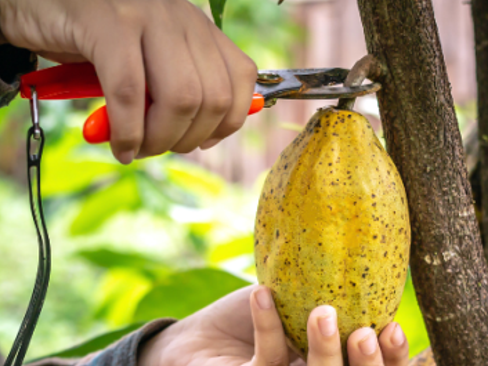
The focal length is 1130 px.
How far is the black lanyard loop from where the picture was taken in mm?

~520 millimeters

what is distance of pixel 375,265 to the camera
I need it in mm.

~545 millimeters

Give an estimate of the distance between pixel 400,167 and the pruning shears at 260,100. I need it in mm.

~77 millimeters

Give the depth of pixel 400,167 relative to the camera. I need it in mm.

~548 millimeters

